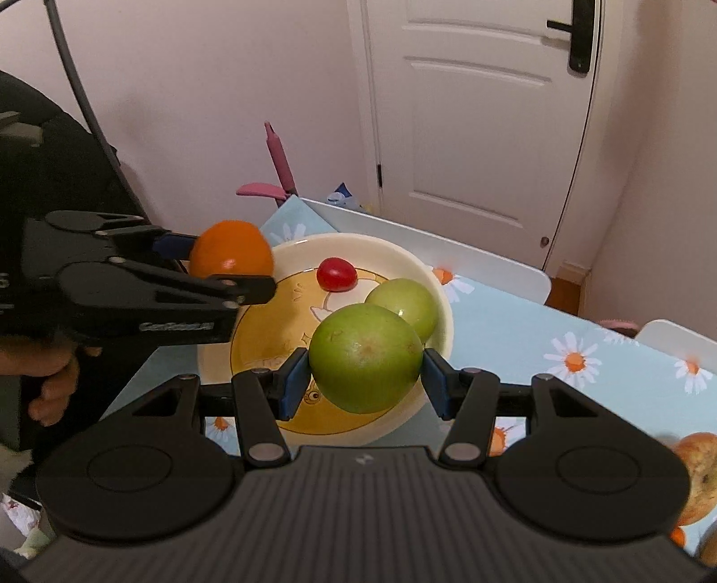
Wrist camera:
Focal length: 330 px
[INFO] point (317, 269) or the daisy-patterned blue bench @ (516, 328) in front: the daisy-patterned blue bench @ (516, 328)
